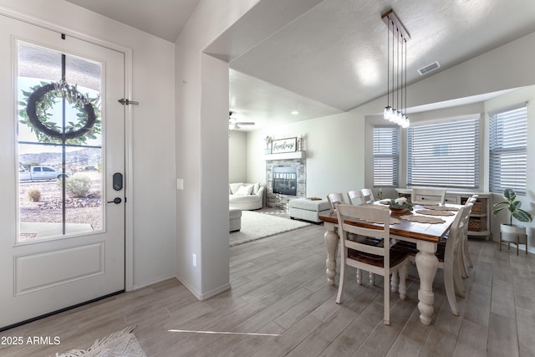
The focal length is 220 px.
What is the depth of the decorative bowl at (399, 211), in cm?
268.8
